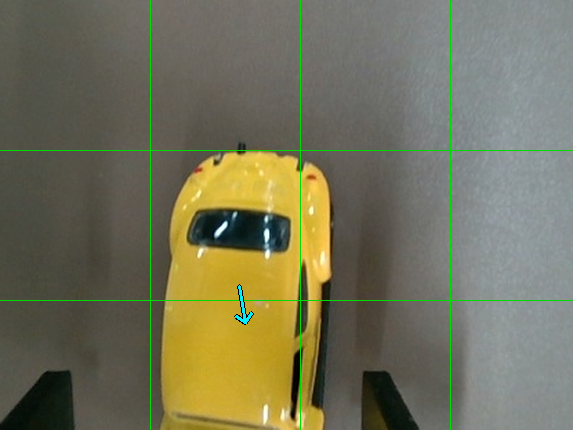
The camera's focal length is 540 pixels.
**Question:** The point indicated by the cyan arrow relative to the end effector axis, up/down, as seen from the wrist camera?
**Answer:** up: 3.1 centimetres

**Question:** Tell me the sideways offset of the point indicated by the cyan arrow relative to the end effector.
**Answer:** right: 0.9 centimetres

